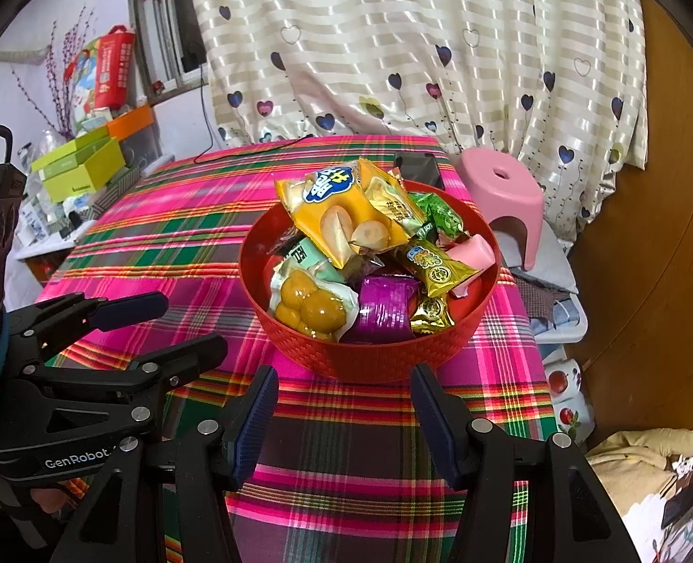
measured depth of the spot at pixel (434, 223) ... 22.5 cm
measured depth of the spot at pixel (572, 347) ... 78.0 cm
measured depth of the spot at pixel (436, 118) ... 65.5 cm
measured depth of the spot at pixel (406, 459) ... 15.2 cm
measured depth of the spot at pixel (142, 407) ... 7.2 cm
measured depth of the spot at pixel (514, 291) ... 24.3 cm
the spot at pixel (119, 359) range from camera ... 21.4 cm
